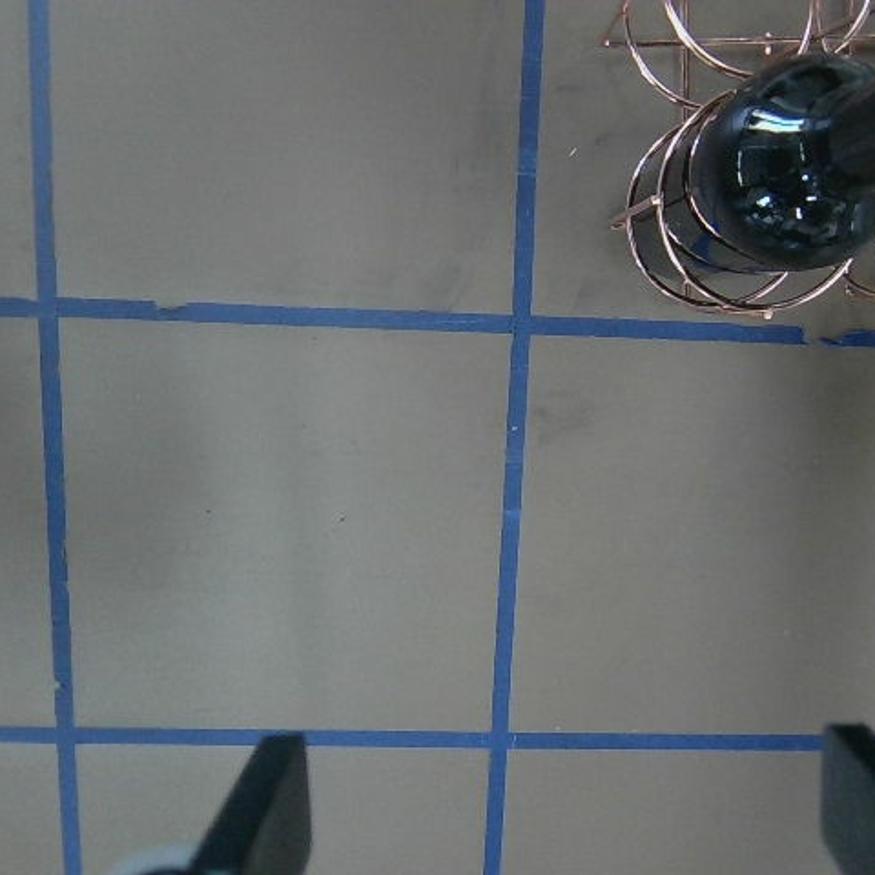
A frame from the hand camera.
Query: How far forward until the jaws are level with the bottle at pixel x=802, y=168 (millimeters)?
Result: 117 mm ahead.
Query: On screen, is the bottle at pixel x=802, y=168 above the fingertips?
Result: Yes.
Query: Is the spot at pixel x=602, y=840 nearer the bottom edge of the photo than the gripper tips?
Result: Yes.
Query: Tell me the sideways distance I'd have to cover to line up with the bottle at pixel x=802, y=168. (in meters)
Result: 0.084 m right, approximately.
